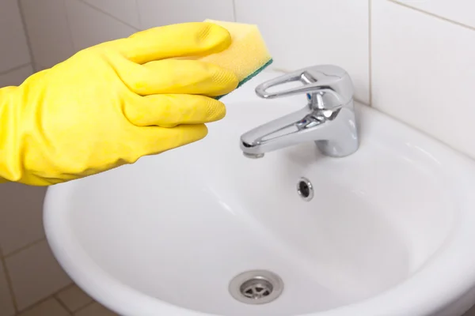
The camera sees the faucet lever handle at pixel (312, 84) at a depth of 108.1 centimetres.
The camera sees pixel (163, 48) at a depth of 100.0 centimetres.
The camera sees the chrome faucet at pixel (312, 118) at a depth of 111.8 centimetres.
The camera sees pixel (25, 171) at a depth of 104.7 centimetres.
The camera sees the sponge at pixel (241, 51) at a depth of 103.3 centimetres.
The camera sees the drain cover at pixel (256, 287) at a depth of 117.7 centimetres.
